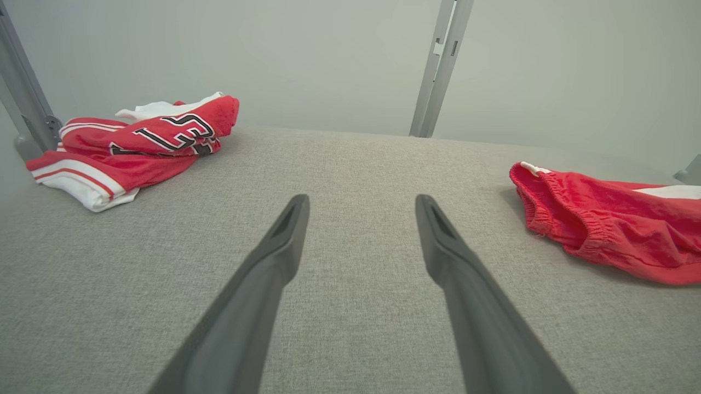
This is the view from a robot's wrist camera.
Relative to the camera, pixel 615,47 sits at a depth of 0.680m.
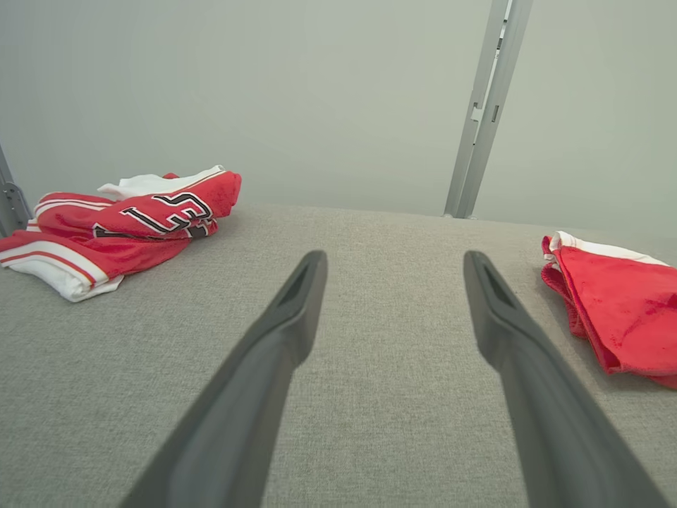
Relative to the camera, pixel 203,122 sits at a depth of 0.732m.
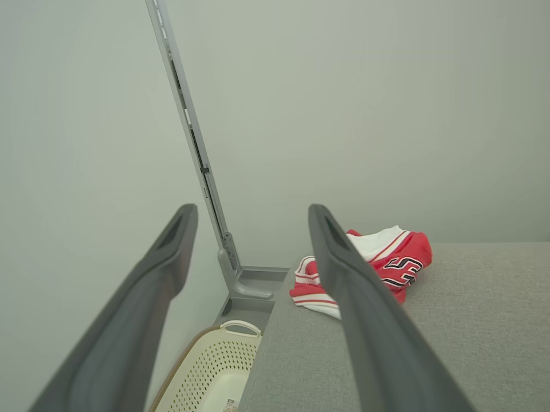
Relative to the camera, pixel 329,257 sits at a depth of 0.085m.
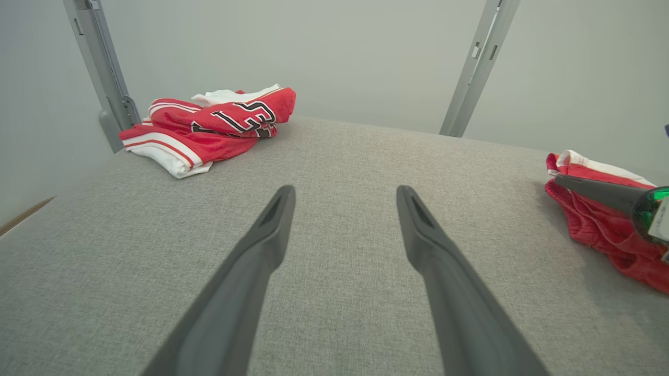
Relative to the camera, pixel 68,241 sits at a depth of 0.216m.
